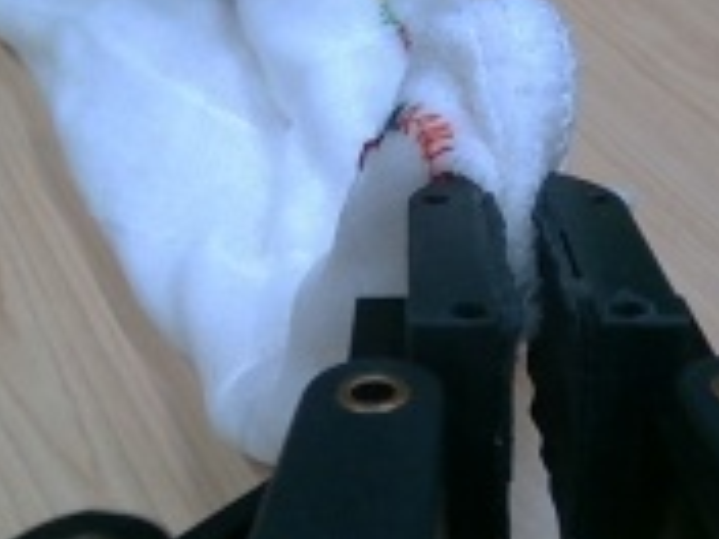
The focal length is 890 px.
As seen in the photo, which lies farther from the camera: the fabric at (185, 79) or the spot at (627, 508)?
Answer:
The fabric at (185, 79)
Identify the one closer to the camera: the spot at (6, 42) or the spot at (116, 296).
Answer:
The spot at (116, 296)
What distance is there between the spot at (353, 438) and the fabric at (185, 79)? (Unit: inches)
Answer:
Around 7.6 inches
